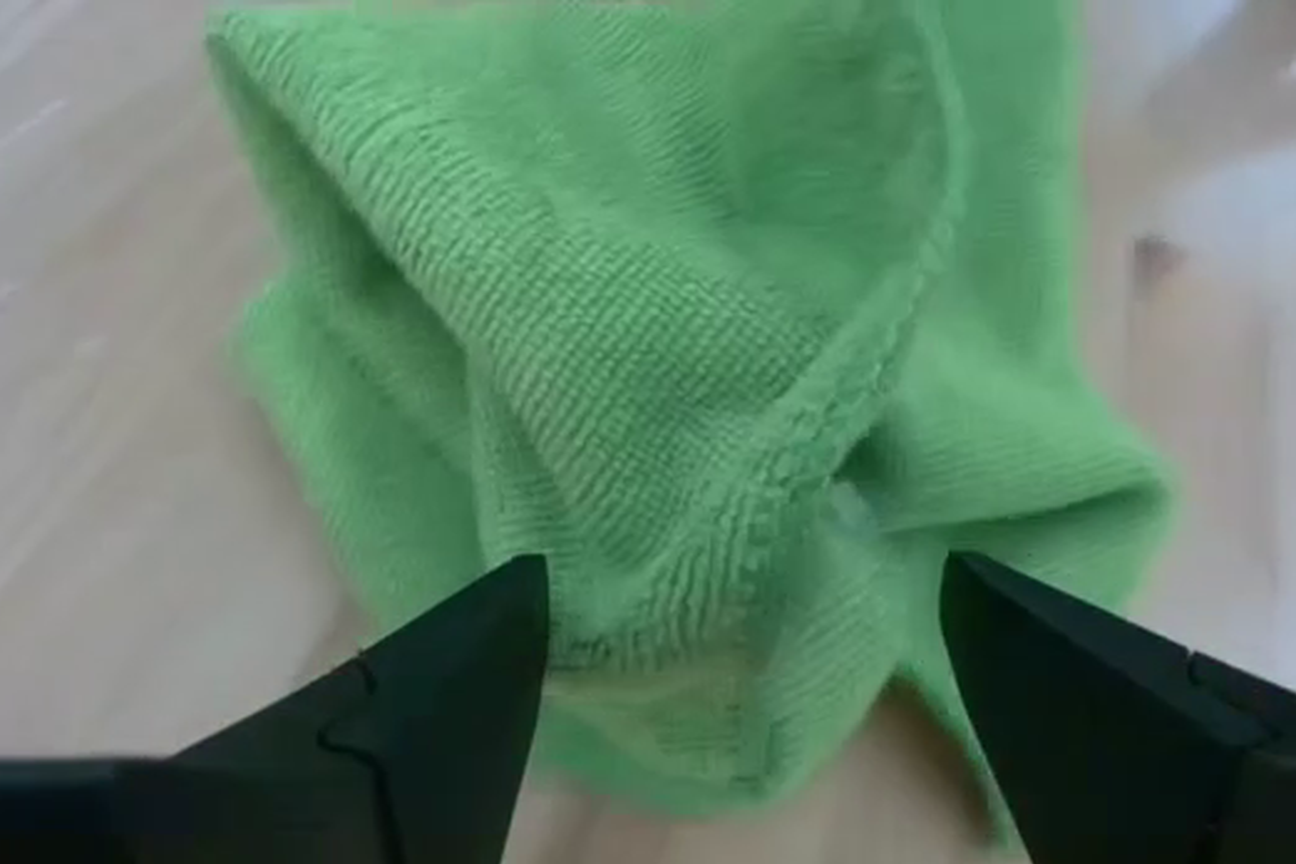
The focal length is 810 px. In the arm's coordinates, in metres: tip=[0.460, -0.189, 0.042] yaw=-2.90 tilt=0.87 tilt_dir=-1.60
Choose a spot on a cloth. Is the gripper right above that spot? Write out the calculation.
Cloth: pixel (656, 343)
Where the gripper would land: (746, 598)
Gap right in the picture ≈ -0.015 m
Gap up in the picture ≈ 0.036 m
Picture right, in the arm's axes = (cos(yaw), sin(yaw)) = (cos(-2.90), sin(-2.90)) = (-0.971, -0.239)
Picture up, in the arm's axes = (-sin(yaw), cos(yaw)) = (0.239, -0.971)
Move = gap right × picture right + gap up × picture up = -0.015 × (-0.971, -0.239) + 0.036 × (0.239, -0.971) = (0.023, -0.031) m
New position = tip + move = (0.460, -0.189) + (0.023, -0.031) = (0.483, -0.220) m
Distance to move = √(0.023² + (-0.031)²) = 0.039 m
Lined up (within 0.02 m)? 0.039 ≥ 0.02, so no
